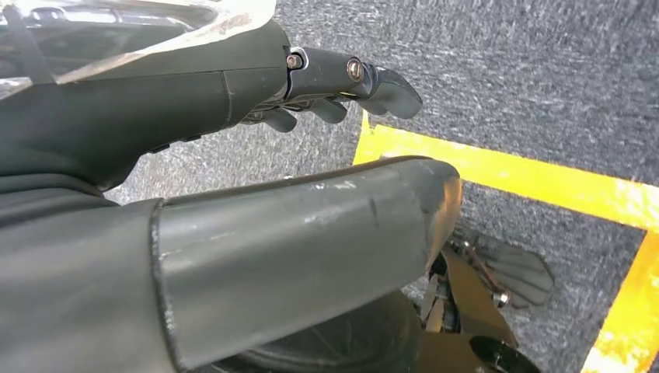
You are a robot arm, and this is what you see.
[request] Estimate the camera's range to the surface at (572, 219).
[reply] 0.376 meters
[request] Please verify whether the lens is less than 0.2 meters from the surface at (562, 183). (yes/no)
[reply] No
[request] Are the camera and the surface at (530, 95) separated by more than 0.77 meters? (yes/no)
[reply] No
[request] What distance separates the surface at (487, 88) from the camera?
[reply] 0.420 meters
